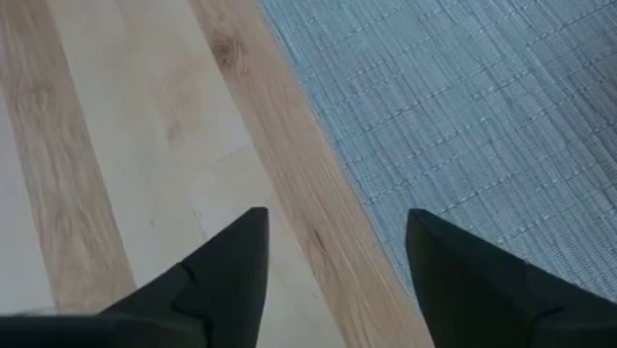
Along the camera's optical axis, how much farther is the spot at pixel x=269, y=99 than the spot at pixel x=609, y=272? Use a full sentence.
=> Measured from the camera, the spot at pixel x=269, y=99 sits behind the spot at pixel x=609, y=272 by 49 mm.
What's the difference between how far the spot at pixel x=195, y=23 is and how far the spot at pixel x=517, y=50 is from the camera? Use a full sentence.
=> From the viewpoint, the spot at pixel x=195, y=23 is farther than the spot at pixel x=517, y=50 by approximately 39 mm.
Report the depth value at the spot at pixel x=575, y=252. Use a full sentence.
=> Along the camera's viewing axis, the spot at pixel x=575, y=252 is 206 mm out.
What distance separates the spot at pixel x=575, y=252 from the spot at pixel x=609, y=272? Use a full sentence.
=> As the crow flies, the spot at pixel x=575, y=252 to the spot at pixel x=609, y=272 is 16 mm.
